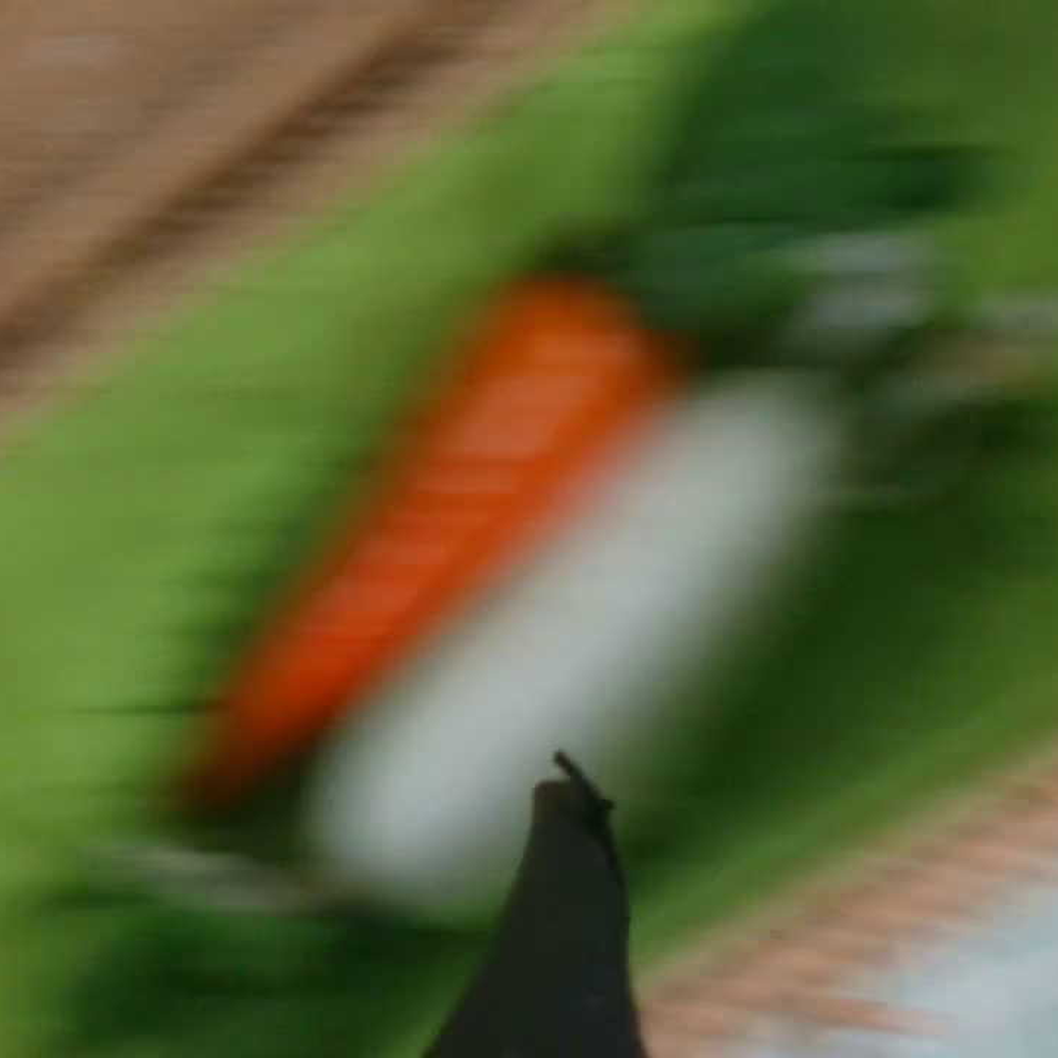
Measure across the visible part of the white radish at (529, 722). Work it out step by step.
Physical span ≈ 13.7 cm
Endpoints: (358, 892), (840, 415)
Span in the image = √((840 − 358)² + (892 − 415)²) = 678 px
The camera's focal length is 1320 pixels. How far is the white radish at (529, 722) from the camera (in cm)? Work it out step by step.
Depth = focal length × physical span ÷ span in the image = 1320 × 13.7 ÷ 678 = 26.7 cm
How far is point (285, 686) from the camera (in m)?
0.278
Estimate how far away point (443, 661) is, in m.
0.268
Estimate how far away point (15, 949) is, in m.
0.265
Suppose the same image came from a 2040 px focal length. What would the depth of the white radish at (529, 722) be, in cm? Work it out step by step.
Depth = focal length × physical span ÷ span in the image = 2040 × 13.7 ÷ 678 = 41.2 cm
